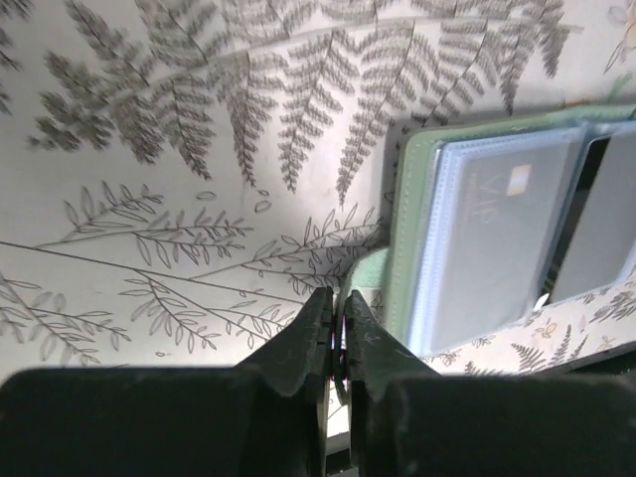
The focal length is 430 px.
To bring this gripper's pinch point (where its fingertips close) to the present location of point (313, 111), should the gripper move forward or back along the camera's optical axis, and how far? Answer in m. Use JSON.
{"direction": "back", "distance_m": 0.029}

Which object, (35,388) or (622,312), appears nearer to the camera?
(35,388)

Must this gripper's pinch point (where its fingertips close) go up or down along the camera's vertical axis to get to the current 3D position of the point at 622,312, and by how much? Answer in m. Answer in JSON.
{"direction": "down", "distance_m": 0.027}

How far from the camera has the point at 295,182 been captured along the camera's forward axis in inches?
5.09

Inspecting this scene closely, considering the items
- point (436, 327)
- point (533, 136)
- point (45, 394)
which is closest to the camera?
point (45, 394)

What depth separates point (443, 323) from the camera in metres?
0.173

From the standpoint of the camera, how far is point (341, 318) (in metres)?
0.115

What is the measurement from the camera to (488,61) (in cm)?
13.1

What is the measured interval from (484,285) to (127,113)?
0.457 feet

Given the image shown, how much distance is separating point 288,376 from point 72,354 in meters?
0.091

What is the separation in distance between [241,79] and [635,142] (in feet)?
0.494

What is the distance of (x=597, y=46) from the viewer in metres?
0.143

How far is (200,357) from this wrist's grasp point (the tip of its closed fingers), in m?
0.052

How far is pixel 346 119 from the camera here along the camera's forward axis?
125 mm

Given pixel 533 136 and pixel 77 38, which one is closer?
pixel 77 38

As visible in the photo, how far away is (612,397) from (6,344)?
145 mm

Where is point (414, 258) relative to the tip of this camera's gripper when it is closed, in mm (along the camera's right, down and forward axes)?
(27, -13, 1)

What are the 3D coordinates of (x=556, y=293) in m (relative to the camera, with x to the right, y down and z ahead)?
(0.112, 0.026, 0.193)

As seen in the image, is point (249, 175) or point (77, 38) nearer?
point (77, 38)

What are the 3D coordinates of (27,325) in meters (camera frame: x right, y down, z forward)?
(-0.081, 0.024, 0.123)

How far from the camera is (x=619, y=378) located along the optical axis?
12.17 inches

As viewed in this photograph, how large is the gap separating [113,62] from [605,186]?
17.6cm

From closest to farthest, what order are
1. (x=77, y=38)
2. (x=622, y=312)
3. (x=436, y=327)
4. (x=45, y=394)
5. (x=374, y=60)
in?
1. (x=45, y=394)
2. (x=77, y=38)
3. (x=374, y=60)
4. (x=436, y=327)
5. (x=622, y=312)

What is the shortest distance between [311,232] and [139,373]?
0.107 meters

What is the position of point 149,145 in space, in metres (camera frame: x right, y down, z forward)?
(-0.042, -0.023, 0.110)

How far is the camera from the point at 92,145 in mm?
105

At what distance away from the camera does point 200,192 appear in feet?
0.395
